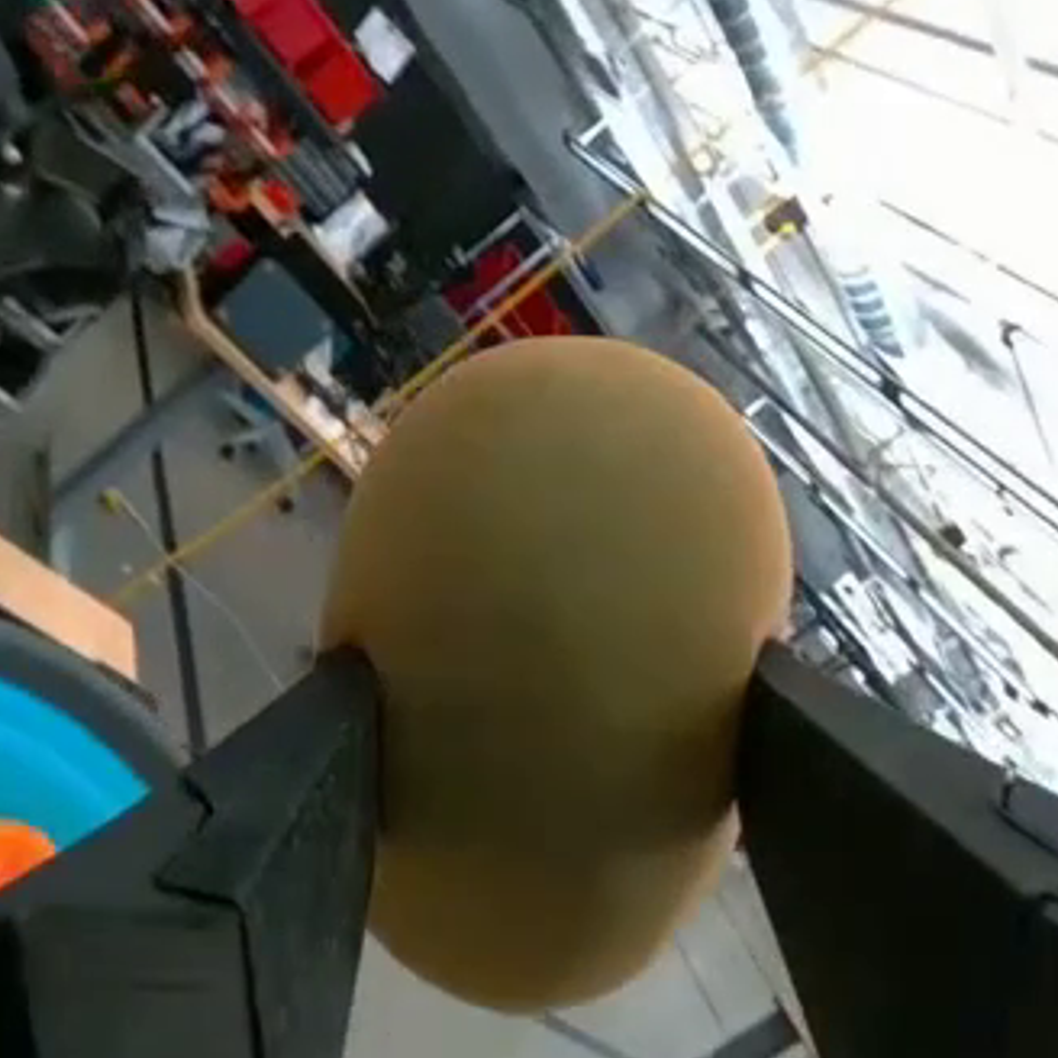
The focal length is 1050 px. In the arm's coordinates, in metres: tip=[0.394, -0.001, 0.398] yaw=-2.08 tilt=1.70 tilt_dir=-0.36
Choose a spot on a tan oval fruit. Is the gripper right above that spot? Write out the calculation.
Tan oval fruit: pixel (566, 549)
Going straight down, the gripper lands at: (547, 684)
Gap right in the image ≈ -0.013 m
Gap up in the image ≈ -0.013 m, after correcting for the viewing angle (in raw pixels, the point is above the landing spot)
Image right, in the arm's axes = (cos(yaw), sin(yaw)) = (cos(-2.08), sin(-2.08)) = (-0.487, -0.873)
Image up, in the arm's axes = (-sin(yaw), cos(yaw)) = (0.873, -0.487)
Move = gap right · image right + gap up · image up = -0.013 · (-0.487, -0.873) + (-0.013) · (0.873, -0.487) = (-0.005, 0.018) m
New position = tip + move = (0.394, -0.001) + (-0.005, 0.018) = (0.389, 0.017) m
Distance to move = √((-0.005)² + 0.018²) = 0.019 m
Lined up (within 0.02 m)? 0.019 < 0.02, so yes
